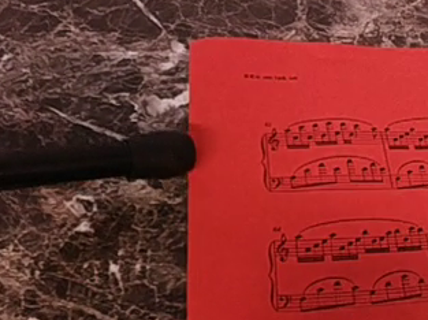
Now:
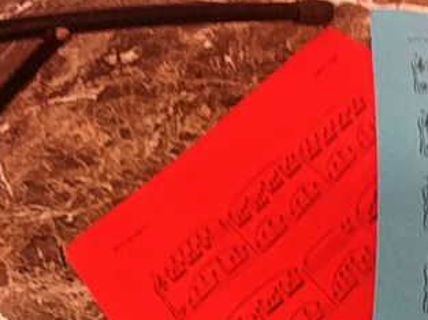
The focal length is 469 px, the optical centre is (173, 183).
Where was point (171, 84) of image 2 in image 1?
[15, 292]
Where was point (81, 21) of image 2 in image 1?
moved
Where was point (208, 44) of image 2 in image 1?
[85, 226]
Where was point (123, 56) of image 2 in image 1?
out of view
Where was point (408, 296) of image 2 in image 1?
out of view
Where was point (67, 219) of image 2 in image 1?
out of view
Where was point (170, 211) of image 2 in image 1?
out of view
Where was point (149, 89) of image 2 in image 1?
out of view
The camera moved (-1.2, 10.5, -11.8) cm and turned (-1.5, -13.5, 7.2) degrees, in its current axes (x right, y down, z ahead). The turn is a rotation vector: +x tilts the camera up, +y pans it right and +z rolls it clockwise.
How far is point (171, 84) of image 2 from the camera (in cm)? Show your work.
Same point in image 1: (15, 292)
Lens distortion: too large to triangulate
Estimated depth ≈ 29.4 cm
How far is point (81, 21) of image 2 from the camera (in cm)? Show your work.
Same point in image 1: it moved, so can't triangulate
Estimated depth ≈ 22.0 cm
